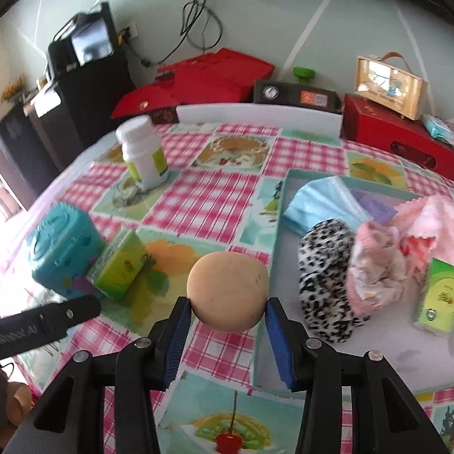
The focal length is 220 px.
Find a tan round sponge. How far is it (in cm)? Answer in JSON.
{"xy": [227, 289], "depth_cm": 11.3}
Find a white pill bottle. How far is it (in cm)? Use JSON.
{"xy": [143, 154], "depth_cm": 25.9}
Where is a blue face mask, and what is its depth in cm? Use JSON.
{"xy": [319, 206], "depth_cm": 18.7}
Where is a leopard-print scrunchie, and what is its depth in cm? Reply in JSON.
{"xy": [326, 296], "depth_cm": 14.2}
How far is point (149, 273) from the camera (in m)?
0.213
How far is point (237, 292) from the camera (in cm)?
11.2
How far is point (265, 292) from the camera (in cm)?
11.8
